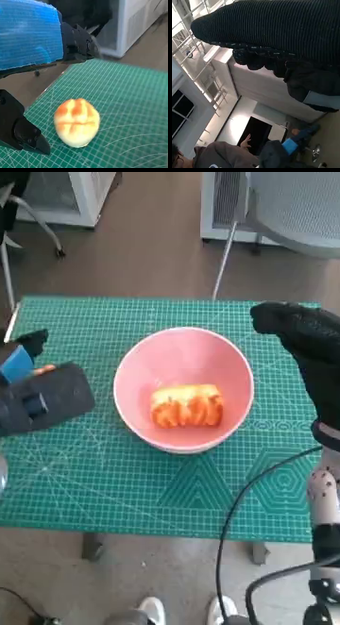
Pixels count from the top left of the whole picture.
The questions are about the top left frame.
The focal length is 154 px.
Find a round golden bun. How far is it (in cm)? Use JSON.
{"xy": [76, 121], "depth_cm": 23.3}
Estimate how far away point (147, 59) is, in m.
1.415
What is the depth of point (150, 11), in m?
1.663
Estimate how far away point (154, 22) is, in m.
1.951
